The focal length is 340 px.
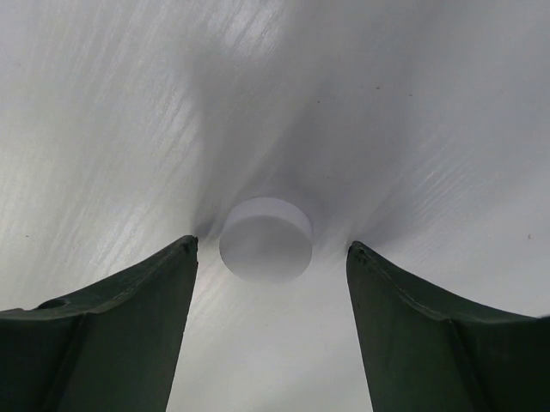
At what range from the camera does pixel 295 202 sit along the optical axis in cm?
13.8

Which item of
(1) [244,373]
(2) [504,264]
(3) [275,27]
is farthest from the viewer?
(1) [244,373]

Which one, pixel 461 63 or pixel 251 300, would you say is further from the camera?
pixel 251 300

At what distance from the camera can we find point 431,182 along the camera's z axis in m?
0.130

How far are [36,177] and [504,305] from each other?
0.223 meters

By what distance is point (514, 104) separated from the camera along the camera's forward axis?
112 mm

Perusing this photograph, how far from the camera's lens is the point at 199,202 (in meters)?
0.141

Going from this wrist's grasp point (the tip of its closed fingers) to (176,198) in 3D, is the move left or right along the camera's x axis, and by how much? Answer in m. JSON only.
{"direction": "left", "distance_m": 0.039}

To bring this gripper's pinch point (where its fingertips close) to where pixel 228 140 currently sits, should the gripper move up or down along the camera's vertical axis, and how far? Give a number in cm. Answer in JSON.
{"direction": "up", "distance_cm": 4.2}

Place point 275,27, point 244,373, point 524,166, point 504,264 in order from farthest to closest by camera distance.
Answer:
point 244,373 → point 504,264 → point 524,166 → point 275,27

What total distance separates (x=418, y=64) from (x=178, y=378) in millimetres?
223

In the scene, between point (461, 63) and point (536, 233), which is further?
point (536, 233)

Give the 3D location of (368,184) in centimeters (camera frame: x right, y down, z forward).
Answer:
(3.6, -0.8, 13.2)

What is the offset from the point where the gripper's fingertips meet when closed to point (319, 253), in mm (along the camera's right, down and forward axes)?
(22, 4, 3)

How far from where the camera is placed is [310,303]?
171 mm

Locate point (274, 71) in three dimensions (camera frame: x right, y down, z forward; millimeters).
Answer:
(-1, -44, 111)

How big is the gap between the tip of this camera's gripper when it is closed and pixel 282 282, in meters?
0.017

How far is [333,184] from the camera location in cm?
13.3

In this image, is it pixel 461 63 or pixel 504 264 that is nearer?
pixel 461 63

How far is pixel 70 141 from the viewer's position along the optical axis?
0.128m

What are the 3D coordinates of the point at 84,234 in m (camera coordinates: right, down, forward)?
(-0.088, 0.013, 0.154)

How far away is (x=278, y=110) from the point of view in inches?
4.64

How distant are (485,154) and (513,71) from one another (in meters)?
0.029

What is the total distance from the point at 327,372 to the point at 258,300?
75 mm

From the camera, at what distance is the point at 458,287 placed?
0.524ft

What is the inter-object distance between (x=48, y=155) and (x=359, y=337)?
0.140 metres

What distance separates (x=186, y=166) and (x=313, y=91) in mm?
56
